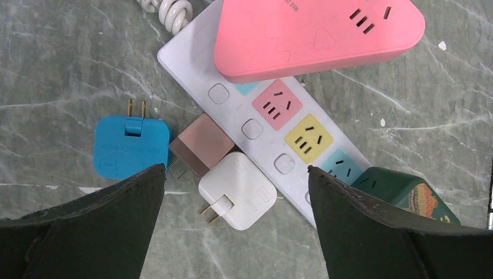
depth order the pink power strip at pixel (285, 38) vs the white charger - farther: white charger
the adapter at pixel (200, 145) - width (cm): 4
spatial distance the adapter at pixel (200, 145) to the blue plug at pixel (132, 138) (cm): 6
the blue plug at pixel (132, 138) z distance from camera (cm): 22
